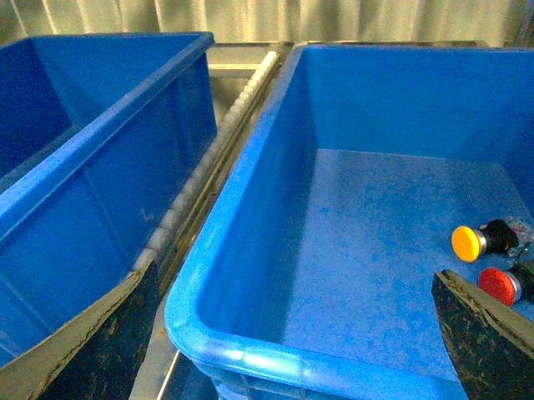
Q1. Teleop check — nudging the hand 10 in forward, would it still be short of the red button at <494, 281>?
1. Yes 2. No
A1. 2.

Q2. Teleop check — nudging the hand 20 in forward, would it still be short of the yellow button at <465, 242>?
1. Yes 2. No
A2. 2.

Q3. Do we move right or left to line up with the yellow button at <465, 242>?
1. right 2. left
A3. 1.

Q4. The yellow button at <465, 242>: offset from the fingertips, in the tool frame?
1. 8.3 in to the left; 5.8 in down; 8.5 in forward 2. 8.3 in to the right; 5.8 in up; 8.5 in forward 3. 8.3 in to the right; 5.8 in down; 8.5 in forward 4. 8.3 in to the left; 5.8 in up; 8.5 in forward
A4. 3.

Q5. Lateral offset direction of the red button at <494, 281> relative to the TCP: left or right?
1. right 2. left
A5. 1.

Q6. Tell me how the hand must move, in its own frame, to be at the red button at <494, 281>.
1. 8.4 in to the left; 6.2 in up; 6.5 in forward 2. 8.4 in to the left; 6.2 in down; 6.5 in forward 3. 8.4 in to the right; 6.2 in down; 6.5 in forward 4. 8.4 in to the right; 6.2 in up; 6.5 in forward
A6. 3.

